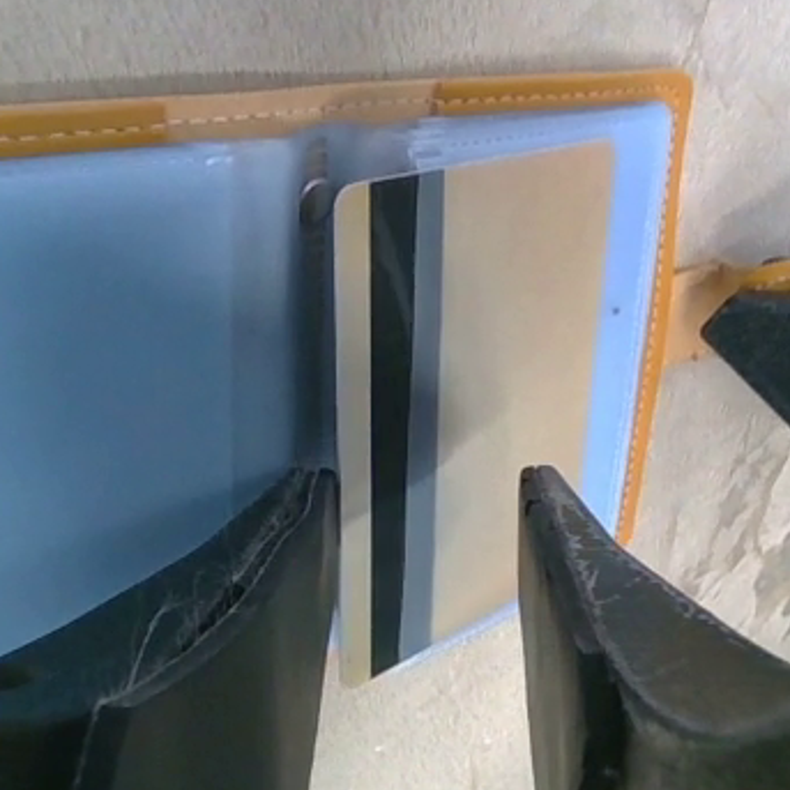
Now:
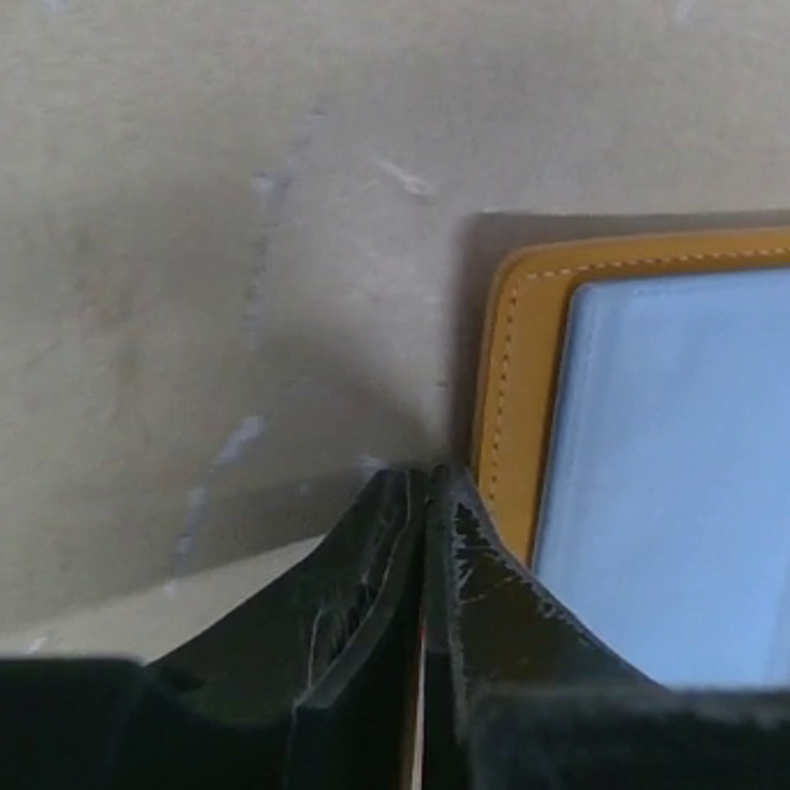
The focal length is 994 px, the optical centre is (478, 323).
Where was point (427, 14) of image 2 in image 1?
out of view
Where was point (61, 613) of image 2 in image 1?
out of view
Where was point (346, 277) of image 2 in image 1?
out of view
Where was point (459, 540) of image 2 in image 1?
on the gripper
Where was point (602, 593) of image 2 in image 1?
out of view
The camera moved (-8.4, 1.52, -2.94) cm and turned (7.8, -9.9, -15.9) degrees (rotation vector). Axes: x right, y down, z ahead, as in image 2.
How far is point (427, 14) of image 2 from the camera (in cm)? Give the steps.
Same point in image 1: out of view, so can't triangulate
Depth by eye ≈ 12.6 cm
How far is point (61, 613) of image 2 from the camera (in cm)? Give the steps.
Same point in image 1: out of view, so can't triangulate
Depth by eye ≈ 13.9 cm
